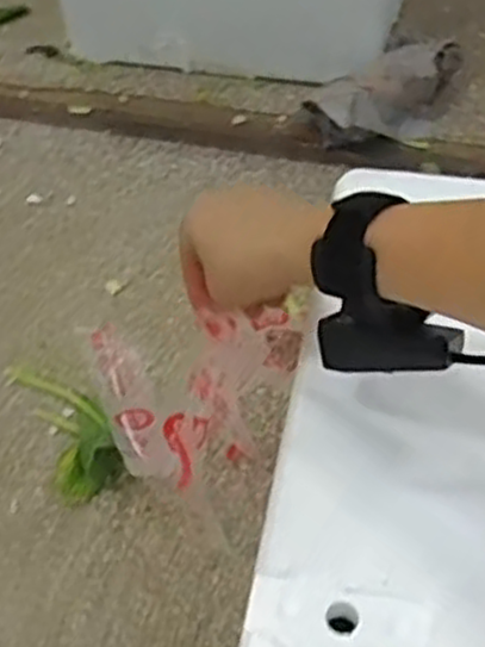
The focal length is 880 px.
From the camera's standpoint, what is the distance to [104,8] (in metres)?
1.119

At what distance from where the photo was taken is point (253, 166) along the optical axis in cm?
103.1

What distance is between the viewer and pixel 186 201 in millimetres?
991

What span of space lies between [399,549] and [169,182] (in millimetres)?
663

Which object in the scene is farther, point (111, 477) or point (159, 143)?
point (159, 143)

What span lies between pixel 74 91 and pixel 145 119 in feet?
0.378

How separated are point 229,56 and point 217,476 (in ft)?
1.949

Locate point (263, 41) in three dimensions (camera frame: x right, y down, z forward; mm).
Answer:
(27, -359, 1090)

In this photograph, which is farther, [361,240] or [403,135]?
[403,135]

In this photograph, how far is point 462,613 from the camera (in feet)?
1.356

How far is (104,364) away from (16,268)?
6.83 inches

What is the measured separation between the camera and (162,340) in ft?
2.853

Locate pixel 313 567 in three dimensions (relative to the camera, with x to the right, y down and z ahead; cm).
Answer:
(3.5, 11.7, 43.4)

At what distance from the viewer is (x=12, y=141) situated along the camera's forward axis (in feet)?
3.567

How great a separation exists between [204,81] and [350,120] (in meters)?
0.248

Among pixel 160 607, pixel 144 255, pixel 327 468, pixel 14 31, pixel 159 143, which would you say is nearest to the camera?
pixel 327 468

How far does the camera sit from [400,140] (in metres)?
1.035

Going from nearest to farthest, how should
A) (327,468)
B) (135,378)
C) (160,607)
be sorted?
(327,468) < (160,607) < (135,378)

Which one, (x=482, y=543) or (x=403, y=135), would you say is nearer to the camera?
(x=482, y=543)

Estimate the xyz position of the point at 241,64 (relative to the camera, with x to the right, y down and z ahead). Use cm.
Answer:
(-0.2, -34.0, 113.1)

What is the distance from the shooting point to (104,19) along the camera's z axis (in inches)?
44.65

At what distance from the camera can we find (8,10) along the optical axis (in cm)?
128.1

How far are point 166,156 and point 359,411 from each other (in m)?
0.634
